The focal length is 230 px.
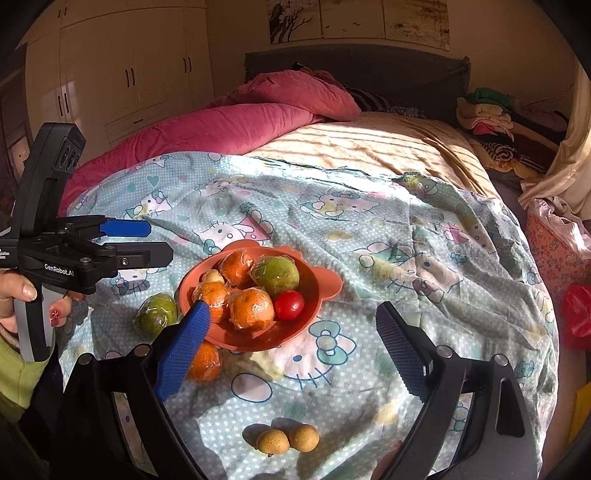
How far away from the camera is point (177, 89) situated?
189.3 cm

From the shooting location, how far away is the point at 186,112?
6.976ft

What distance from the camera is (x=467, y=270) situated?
0.227 metres

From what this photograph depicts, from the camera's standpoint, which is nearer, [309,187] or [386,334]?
[386,334]

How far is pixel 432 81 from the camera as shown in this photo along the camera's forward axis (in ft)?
3.864

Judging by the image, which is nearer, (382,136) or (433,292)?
(433,292)

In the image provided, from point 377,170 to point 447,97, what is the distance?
5.017 ft

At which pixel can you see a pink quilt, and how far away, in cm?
(236, 125), 59.4 cm

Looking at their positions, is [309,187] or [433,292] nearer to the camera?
[433,292]

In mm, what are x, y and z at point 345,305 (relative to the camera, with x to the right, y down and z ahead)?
(46, 60, 201)

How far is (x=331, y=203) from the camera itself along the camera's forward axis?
1.224ft

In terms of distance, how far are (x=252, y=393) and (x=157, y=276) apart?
0.197m

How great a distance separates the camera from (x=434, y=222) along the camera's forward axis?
0.305 metres

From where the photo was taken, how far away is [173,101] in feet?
6.304

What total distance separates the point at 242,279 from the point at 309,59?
6.740 feet

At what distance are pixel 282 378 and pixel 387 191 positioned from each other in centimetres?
36.6

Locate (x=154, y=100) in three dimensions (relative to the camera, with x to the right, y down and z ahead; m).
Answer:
(-1.480, -1.477, 1.718)

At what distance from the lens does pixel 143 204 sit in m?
0.369
